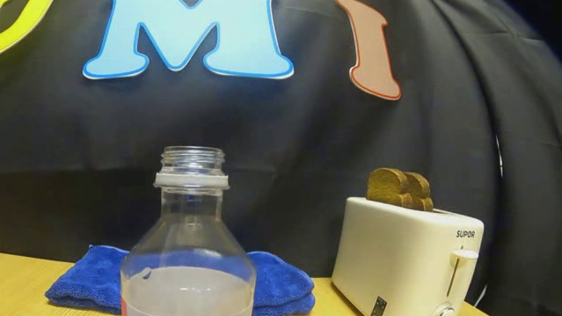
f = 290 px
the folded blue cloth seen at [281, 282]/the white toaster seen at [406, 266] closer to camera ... the white toaster
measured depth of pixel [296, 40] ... 20.3 inches
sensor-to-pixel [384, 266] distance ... 12.1 inches
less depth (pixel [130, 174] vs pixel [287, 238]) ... pixel [130, 174]
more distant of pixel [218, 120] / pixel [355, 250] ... pixel [218, 120]
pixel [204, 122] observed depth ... 17.2 inches
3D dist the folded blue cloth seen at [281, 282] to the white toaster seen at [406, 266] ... 6.6 inches
